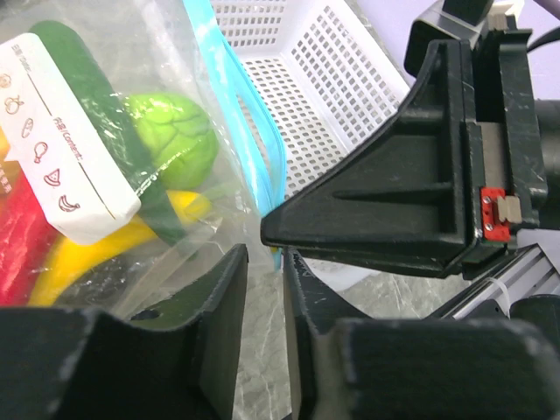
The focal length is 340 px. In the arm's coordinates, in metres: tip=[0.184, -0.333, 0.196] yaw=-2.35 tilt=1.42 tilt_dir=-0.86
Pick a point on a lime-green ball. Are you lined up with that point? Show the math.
Lime-green ball: pixel (176, 141)
Where the gripper would land if lowered vertically: (265, 252)
Gap right in the picture ≈ -0.043 m
Gap up in the picture ≈ 0.070 m
Picture right, in the arm's axes = (cos(yaw), sin(yaw)) = (cos(-2.35), sin(-2.35)) = (-0.703, -0.711)
Picture up, in the arm's axes = (-sin(yaw), cos(yaw)) = (0.711, -0.703)
Move = gap right × picture right + gap up × picture up = -0.043 × (-0.703, -0.711) + 0.070 × (0.711, -0.703) = (0.080, -0.019) m
New position = tip + move = (0.184, -0.333) + (0.080, -0.019) = (0.264, -0.352) m
Distance to move = √(0.080² + (-0.019)²) = 0.082 m
Lined up (within 0.02 m)? 0.082 ≥ 0.02, so no
